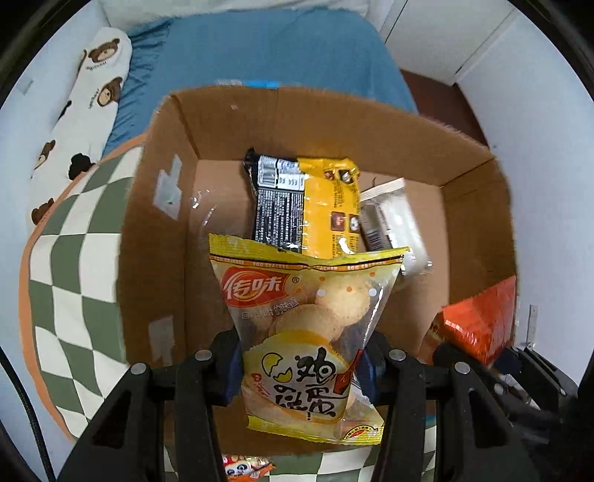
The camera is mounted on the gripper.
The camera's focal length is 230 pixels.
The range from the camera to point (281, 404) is 9.1 centimetres.
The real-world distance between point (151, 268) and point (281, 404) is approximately 12.7 centimetres.
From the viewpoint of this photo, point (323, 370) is 8.6 centimetres away.
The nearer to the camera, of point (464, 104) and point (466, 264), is point (466, 264).
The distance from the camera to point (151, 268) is 14.3 centimetres.
